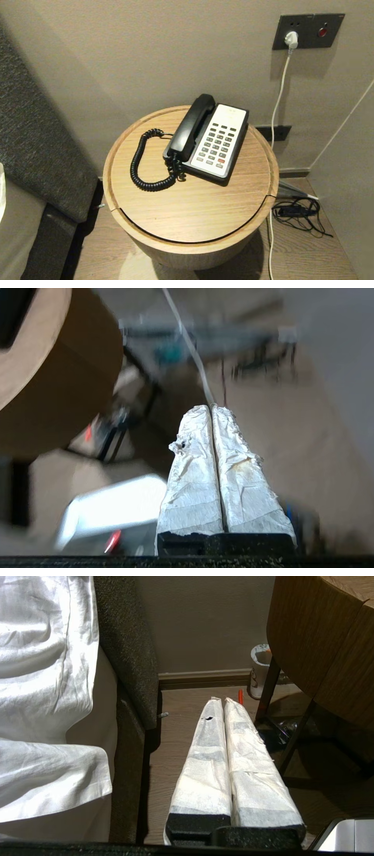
- Depth check: which is nearer the camera, the paper cup near <260, 669> or the bed sheet near <15, 693>? Reply in plain English.
- Going with the bed sheet.
- Kindly provide the distance between the paper cup near <260, 669> and the bed sheet near <15, 693>. A rough figure will do. Reply in plain English.
- Best guess: 75cm.
- Determine the distance from the spot at <270, 685> to the spot at <181, 680>. A rough figure will do. Reply in plain English.
- That's roughly 41cm.
- Of the spot at <270, 685> and the spot at <200, 631>, which sits deeper in the scene? Reply in plain English.
- That would be the spot at <200, 631>.
- Out of the spot at <19, 769> and the spot at <284, 726>, which is closer in? Reply in plain English.
- The spot at <19, 769> is closest.
- Check whether the distance from the camera to the spot at <183, 681> is below 70cm. True or false?
- false
- what is distance between the spot at <200, 631> and the spot at <284, 726>
A rough figure will do. Reply in plain English.
- I get 42cm.
- In this picture, how far from the camera is the spot at <78, 765>? A rough figure will do. Reply in plain English.
- 25cm or so.
